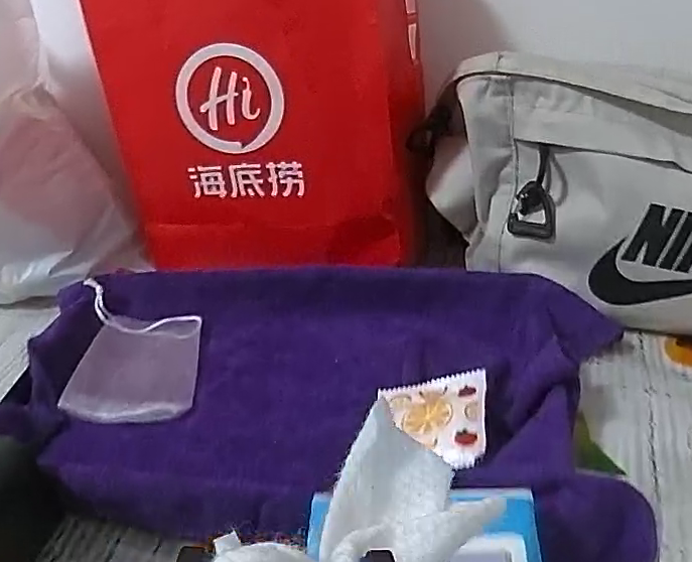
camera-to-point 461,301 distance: 42.1 cm
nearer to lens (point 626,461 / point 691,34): point 626,461
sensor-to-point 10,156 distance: 44.5 cm
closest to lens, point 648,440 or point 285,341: point 648,440
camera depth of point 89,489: 28.1 cm
